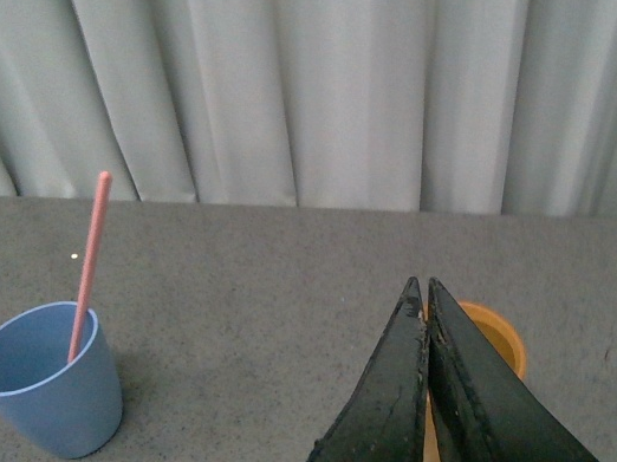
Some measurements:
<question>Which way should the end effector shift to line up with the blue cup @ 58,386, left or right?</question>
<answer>left</answer>
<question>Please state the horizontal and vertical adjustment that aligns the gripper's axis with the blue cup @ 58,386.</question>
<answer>left 21.4 centimetres; down 19.8 centimetres</answer>
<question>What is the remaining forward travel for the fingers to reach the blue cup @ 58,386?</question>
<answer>about 12.1 centimetres</answer>
